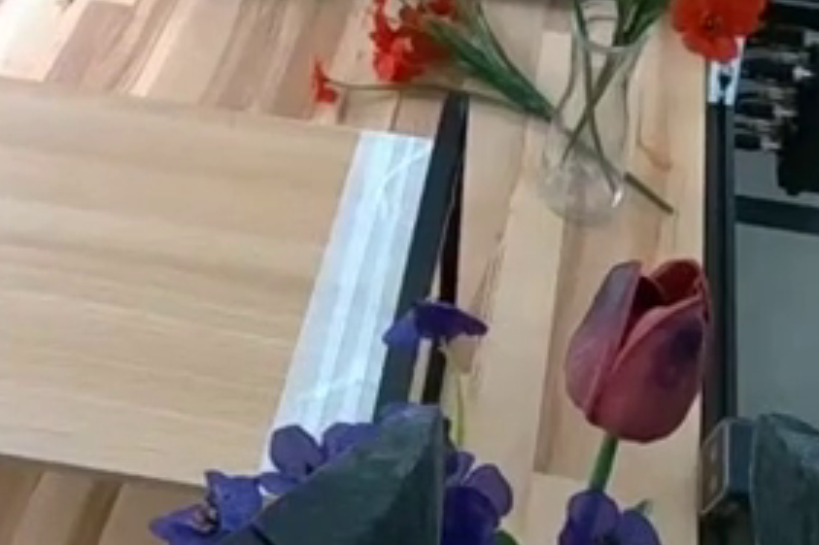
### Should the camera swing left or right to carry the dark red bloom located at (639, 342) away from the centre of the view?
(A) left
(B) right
A

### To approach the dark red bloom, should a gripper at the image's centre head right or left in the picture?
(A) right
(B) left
A

